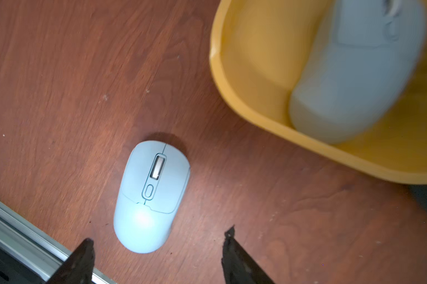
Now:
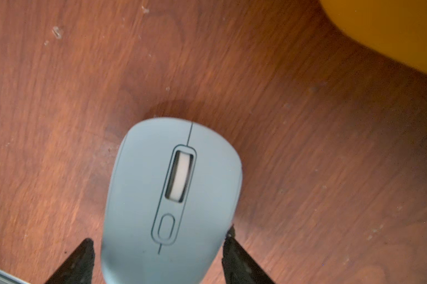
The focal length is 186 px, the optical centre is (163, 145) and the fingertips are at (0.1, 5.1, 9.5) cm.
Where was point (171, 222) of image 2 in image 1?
[151, 188]
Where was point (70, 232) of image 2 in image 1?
[95, 207]
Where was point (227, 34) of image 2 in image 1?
[185, 104]
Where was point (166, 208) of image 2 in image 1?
[149, 181]
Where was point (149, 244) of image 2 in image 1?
[140, 198]
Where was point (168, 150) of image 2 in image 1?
[152, 155]
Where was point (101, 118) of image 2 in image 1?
[121, 140]
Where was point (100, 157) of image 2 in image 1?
[119, 161]
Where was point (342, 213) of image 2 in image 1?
[252, 202]
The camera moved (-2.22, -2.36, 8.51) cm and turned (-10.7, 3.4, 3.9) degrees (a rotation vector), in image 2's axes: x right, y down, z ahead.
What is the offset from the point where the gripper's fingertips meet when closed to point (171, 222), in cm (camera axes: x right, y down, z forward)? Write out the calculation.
Match in image 1: (151, 188)
Lens distortion: small
Without the rotation = (151, 188) rotated by (10.7, -3.4, -3.9) degrees = (142, 154)
Parallax in y = 154 − 222 = -68 px
Pixels from centre = 154 − 145 = 9 px
Depth = (focal length × move down − pixels from centre × move ahead) / parallax = (186 × (-2.36) − 9 × 8.51) / (-68) = (-438.96 − 76.59) / (-68) = -515.55 / (-68) = 7.6 cm
Right of the camera = (x − centre x) × depth / focal length = (171 − 163) × 7.6 / 186 = 0.3 cm
Down from the camera = (y − centre y) × depth / focal length = (222 − 145) × 7.6 / 186 = 3.1 cm
Offset = (right, down, depth) − fingertips = (0.3, 3.1, 7.6) − (0.1, 5.1, 9.5) = (0.2, -2.0, -1.9) cm
Between the fingers? no
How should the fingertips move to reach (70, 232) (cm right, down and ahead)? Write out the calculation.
Match in image 1: (95, 207)
Lens distortion: small
Without the rotation = (95, 207) rotated by (10.7, -3.4, -3.9) degrees = (89, 176)
Parallax in y = 176 − 232 = -56 px
Pixels from centre = 176 − 145 = 31 px
Depth = (focal length × move down − pixels from centre × move ahead) / parallax = (186 × (-2.36) − 31 × 8.51) / (-56) = (-438.96 − 263.81) / (-56) = -702.77 / (-56) = 12.5 cm
Right of the camera ≈ -6.2 cm
Down from the camera ≈ 5.5 cm
Offset = (right, down, depth) − fingertips = (-6.2, 5.5, 12.5) − (0.1, 5.1, 9.5) = (-6.3, 0.4, 3.0) cm
Between the fingers? no
